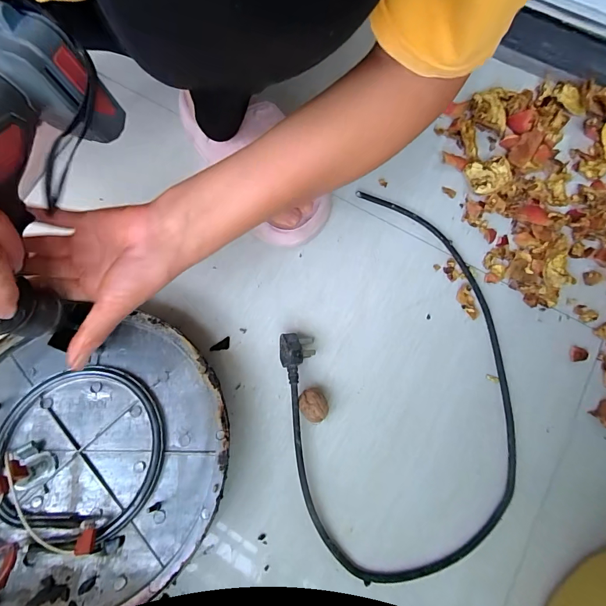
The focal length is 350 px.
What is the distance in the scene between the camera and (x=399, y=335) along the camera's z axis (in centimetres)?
40.6

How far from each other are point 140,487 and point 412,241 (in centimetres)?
39.3

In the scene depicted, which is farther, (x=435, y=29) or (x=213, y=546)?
(x=213, y=546)

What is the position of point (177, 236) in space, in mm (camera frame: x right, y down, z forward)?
(-91, -48, 259)

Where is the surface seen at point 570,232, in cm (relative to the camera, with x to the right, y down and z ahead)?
(33.0, -8.7, 43.7)

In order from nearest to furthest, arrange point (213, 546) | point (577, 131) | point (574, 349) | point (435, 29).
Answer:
point (435, 29) < point (213, 546) < point (574, 349) < point (577, 131)

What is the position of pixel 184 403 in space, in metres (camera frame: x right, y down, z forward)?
(-0.117, 0.100, 0.351)

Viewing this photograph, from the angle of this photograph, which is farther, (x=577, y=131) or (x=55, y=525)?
(x=577, y=131)

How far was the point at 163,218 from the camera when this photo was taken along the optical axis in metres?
0.258

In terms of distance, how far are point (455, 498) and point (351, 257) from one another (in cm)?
27.7

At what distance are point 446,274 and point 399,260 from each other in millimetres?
58

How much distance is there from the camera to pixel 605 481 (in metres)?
0.342

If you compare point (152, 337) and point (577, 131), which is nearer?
point (152, 337)

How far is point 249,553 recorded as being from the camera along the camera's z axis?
1.134 feet

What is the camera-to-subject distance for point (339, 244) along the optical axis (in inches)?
17.20

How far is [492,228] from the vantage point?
0.443 metres

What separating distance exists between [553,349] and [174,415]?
0.415 m

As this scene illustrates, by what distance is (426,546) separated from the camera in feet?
1.115

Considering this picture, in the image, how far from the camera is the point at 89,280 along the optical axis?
0.289m

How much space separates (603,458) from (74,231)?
530 millimetres

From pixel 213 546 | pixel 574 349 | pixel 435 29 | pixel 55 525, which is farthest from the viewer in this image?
pixel 574 349

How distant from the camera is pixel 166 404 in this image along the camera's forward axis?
1.151ft

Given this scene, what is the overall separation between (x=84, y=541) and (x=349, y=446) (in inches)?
9.76
